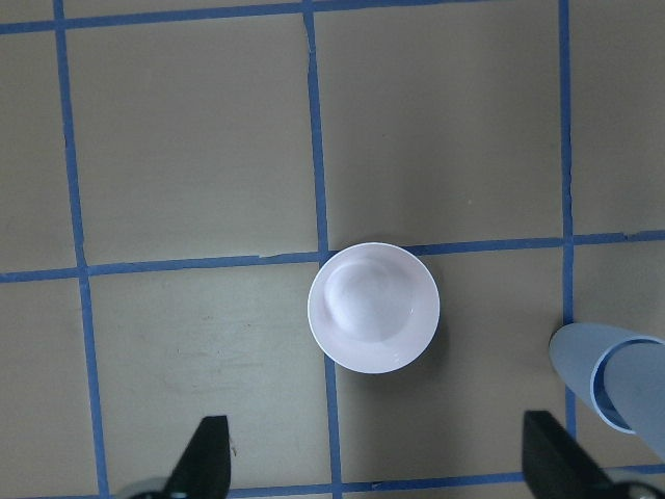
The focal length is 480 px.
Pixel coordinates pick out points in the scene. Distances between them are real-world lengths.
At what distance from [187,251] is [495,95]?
33.7 cm

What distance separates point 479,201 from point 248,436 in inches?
13.03

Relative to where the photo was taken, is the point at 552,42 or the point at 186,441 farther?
the point at 186,441

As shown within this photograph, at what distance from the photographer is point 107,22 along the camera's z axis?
46.4cm

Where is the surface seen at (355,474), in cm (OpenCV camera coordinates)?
(2.1, 22.8, 49.3)

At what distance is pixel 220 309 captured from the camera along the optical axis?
1.585 feet

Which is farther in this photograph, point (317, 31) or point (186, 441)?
point (186, 441)

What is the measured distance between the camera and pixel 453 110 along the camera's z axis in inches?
18.38

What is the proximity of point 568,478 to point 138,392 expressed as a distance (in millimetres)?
461

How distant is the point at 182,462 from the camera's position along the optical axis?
0.392 feet

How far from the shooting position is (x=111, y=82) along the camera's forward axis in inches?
18.41

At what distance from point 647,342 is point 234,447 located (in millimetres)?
391

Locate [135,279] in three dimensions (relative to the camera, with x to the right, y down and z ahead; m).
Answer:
(-0.199, 0.028, 0.481)

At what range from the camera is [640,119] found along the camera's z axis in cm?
46.6

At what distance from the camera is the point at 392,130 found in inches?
18.46

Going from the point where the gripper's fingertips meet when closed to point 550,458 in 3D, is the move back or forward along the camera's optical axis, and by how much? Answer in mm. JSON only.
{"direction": "back", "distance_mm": 33}

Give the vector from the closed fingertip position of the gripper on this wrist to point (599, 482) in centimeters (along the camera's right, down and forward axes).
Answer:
(4.8, -0.4, -5.0)

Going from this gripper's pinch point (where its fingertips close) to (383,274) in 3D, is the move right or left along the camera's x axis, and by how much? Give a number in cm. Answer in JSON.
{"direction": "right", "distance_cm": 3.6}

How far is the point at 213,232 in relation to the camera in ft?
1.57

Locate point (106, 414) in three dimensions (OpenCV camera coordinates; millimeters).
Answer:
(-234, 166, 492)

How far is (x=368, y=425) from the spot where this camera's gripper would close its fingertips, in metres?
0.35

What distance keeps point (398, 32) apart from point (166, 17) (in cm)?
22.3

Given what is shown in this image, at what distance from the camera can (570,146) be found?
0.47 m

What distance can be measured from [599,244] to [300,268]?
29.5cm
